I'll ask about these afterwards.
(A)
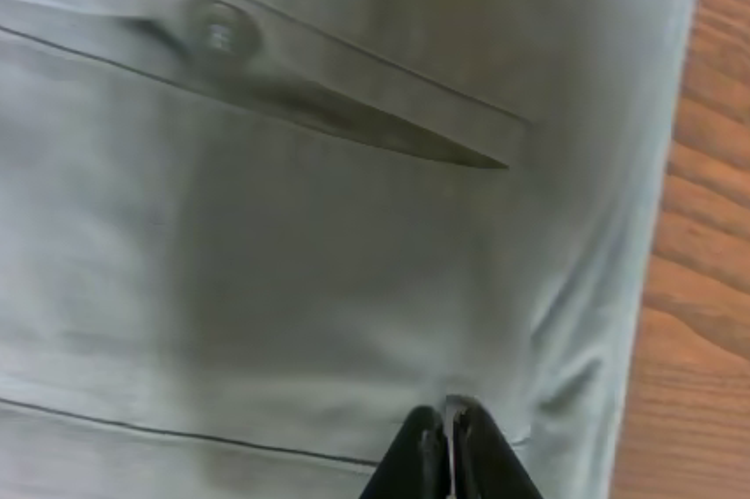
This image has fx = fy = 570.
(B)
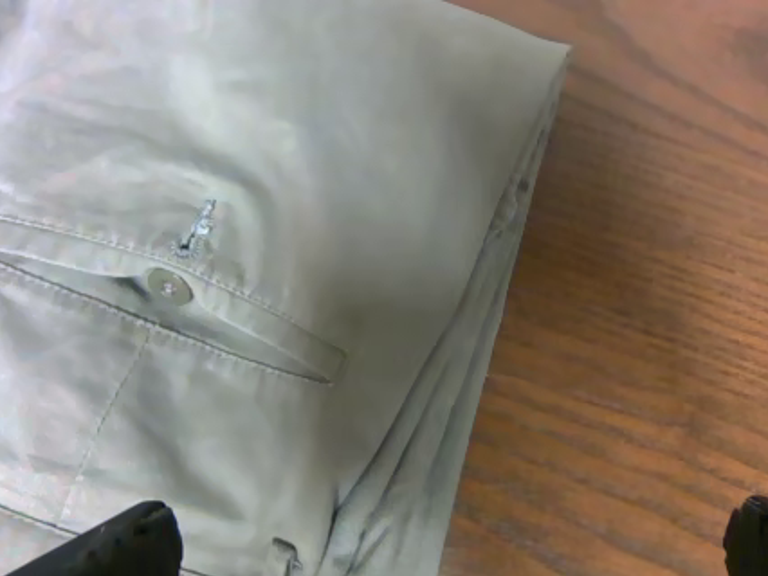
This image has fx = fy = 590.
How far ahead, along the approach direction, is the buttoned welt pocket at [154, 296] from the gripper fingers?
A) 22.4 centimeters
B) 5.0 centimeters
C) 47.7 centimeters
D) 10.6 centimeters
D)
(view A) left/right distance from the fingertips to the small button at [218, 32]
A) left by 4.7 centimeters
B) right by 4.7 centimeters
A)
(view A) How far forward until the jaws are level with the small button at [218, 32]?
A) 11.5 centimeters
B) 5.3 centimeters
B)
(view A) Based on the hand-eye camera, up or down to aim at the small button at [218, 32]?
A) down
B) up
B)
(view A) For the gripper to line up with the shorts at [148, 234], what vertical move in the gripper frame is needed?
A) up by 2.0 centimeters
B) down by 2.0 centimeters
A)
